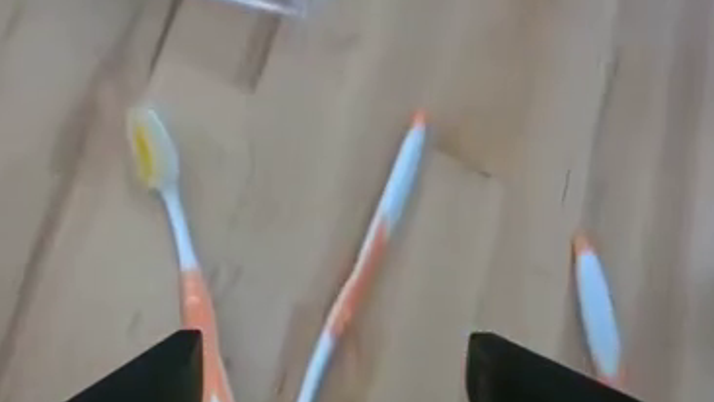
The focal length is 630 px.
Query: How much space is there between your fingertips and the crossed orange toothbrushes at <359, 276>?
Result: 166 mm.
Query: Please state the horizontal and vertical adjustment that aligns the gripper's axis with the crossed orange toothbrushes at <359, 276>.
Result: 24 mm to the right; 50 mm down.
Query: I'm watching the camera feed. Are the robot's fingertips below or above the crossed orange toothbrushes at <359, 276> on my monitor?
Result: Below.
